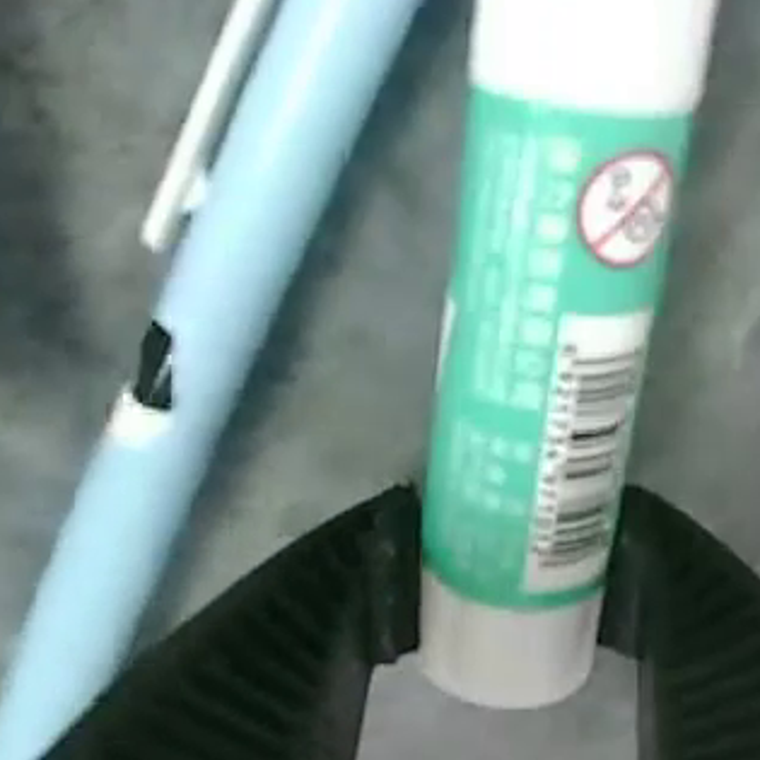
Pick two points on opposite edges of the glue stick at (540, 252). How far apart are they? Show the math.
Physical size ≈ 1.9 cm
Edges: (457, 238), (662, 273)
Size in the image = sqrt((662 - 457)^2 + (273 - 238)^2) = 208 px
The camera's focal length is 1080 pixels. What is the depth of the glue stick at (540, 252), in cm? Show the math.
Depth = focal length * physical size / size in the image = 1080 * 1.9 / 208 = 9.9 cm
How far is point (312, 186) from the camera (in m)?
0.102
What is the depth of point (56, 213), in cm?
11.0
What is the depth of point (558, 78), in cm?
9.0
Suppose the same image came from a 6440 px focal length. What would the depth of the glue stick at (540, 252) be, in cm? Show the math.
Depth = focal length * physical size / size in the image = 6440 * 1.9 / 208 = 58.8 cm
